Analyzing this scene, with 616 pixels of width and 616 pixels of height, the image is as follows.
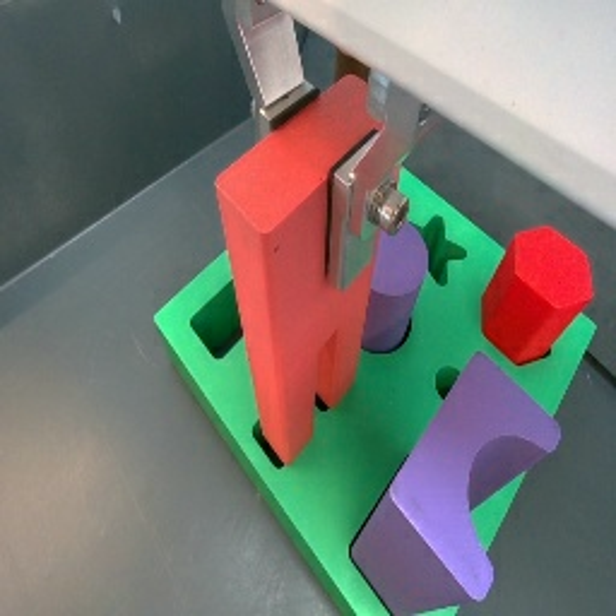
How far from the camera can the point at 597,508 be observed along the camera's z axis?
0.266 m

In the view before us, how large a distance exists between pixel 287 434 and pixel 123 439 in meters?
0.151

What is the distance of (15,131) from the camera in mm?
300

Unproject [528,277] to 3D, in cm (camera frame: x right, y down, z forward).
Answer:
(13.7, -1.4, 22.5)

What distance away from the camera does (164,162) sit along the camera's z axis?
0.397m

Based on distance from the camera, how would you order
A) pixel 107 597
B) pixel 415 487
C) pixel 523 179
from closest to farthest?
1. pixel 415 487
2. pixel 107 597
3. pixel 523 179

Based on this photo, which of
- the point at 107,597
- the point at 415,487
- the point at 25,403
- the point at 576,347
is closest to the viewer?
the point at 415,487

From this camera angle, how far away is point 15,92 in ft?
0.955

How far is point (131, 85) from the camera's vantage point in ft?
1.138

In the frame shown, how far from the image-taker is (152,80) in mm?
358

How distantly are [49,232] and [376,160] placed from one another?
0.348 metres

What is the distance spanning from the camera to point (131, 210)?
1.241 ft

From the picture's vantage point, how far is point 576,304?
0.218 m

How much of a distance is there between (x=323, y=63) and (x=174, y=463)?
14.23 inches

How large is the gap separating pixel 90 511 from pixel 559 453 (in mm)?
344

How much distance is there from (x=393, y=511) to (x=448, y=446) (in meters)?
0.026

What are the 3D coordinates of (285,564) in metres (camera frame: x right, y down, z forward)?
(-0.010, 0.127, 0.247)

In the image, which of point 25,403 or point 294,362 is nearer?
point 294,362

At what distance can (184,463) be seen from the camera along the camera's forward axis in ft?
0.897

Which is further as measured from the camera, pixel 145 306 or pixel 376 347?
pixel 145 306

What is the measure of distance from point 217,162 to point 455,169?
0.811 ft

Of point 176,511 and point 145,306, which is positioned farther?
point 145,306

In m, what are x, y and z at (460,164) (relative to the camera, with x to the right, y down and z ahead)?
(0.154, -0.104, 0.361)
